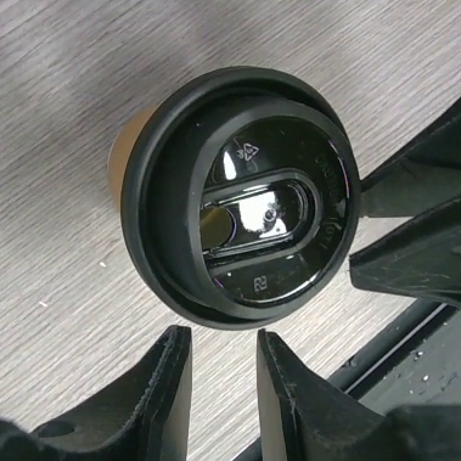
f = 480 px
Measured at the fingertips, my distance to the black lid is 45 millimeters.
